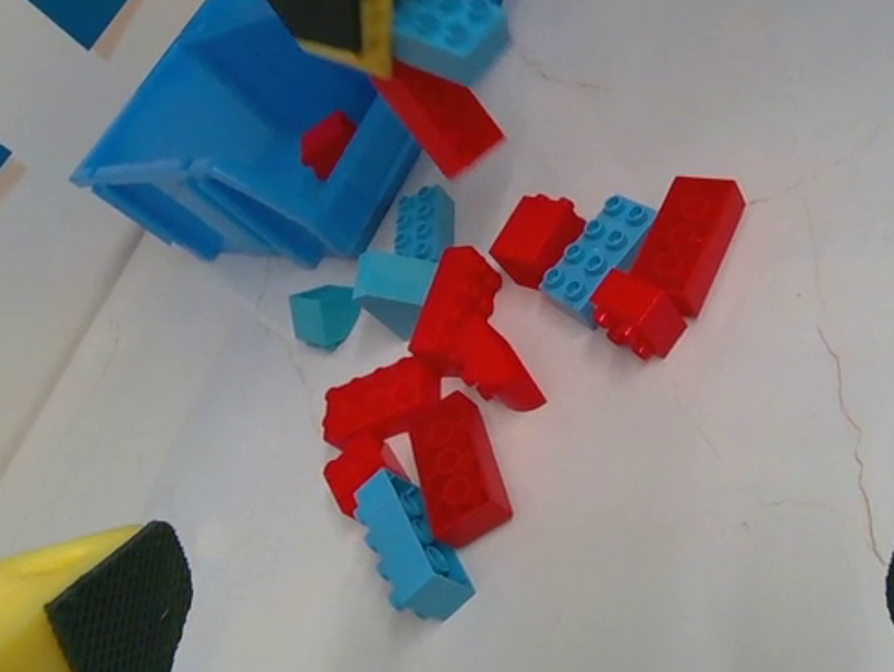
* **the red lego at pixel (x=692, y=232) ahead of fingertips along the gripper's pointing direction:** 9.4 inches.
* **the small teal brick at pixel (x=609, y=242) fingertip range:** 10.6 inches.
* **left/right shift for the red lego at pixel (x=692, y=232):** Right: 2.9 inches.
